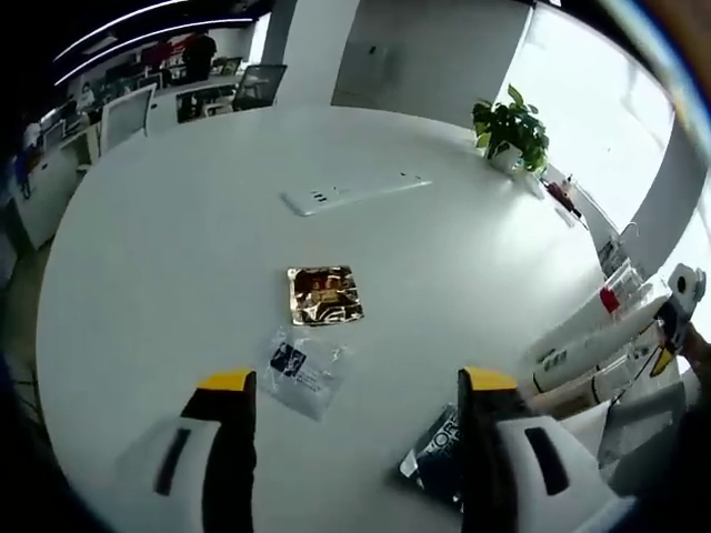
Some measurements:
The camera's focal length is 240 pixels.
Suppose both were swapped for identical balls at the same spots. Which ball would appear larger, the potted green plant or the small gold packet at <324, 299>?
the small gold packet
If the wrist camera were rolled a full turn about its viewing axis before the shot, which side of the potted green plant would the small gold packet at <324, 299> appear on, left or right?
left
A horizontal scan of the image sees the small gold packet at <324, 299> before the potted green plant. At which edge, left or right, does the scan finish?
right
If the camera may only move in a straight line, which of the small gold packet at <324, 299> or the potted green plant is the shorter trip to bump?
the small gold packet
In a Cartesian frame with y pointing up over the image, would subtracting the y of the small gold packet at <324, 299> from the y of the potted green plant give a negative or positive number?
positive
